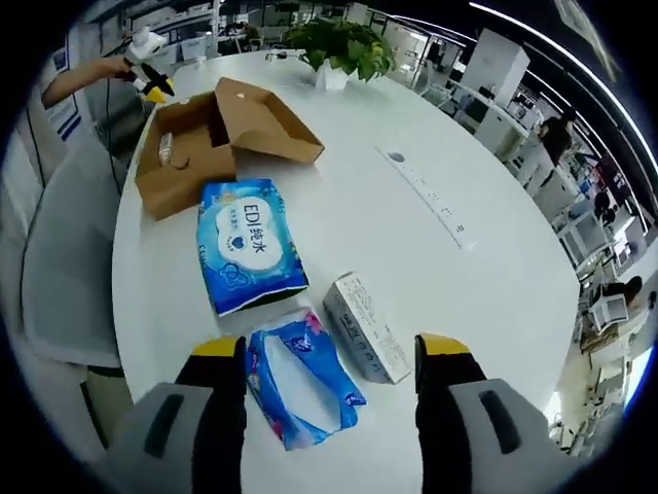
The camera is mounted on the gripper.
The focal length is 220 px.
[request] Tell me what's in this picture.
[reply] A wrist or gripper camera view of a white table in an office, with an open cardboard box, blue plastic packs, a small white carton, a flat white strip and a leafy plant, plus another gripper at the far left.
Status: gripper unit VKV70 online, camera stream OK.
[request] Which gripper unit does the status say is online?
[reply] The status says unit VKV70 is online.
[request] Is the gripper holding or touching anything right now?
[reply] Nothing clearly held; jaws look open
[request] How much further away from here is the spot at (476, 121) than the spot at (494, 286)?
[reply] Around 293 cm
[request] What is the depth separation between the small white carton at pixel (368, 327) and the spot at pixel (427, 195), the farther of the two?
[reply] Around 21 cm
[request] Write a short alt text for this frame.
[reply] Open gripper jaws over a white office table with assorted packages and a plant.
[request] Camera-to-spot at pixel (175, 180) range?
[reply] Around 24 cm
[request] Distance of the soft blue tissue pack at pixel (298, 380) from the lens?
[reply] Around 15 cm
